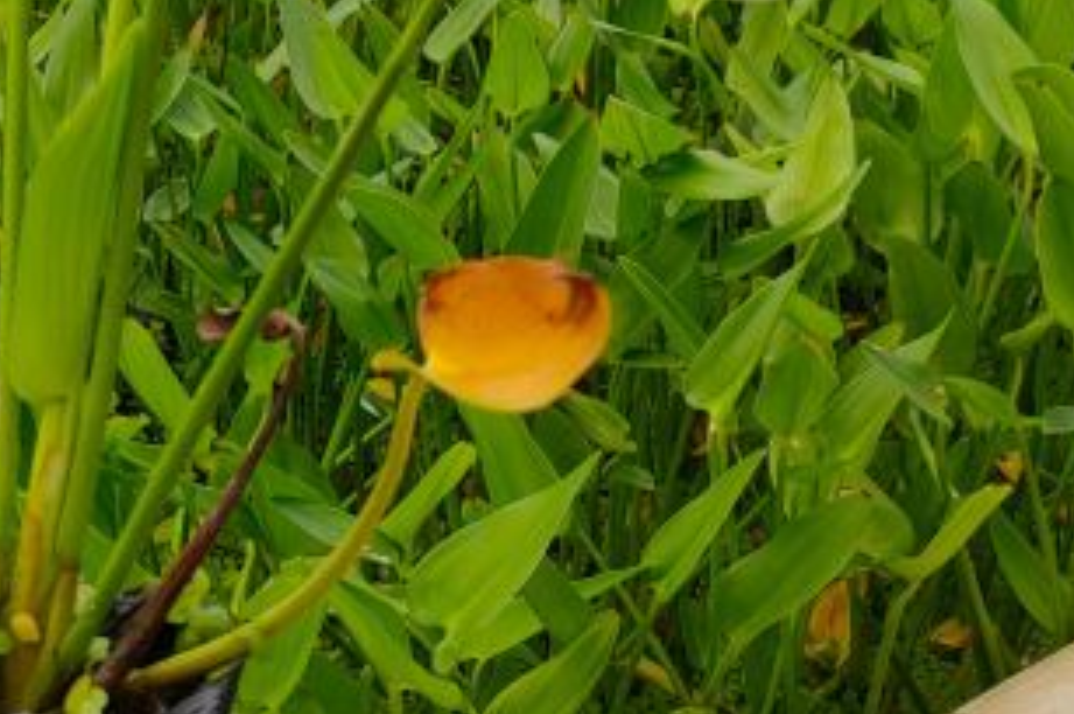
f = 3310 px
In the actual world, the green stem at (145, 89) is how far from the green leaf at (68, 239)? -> It comes to 3.3 cm.
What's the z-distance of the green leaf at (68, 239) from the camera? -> It's 55.3 cm away.
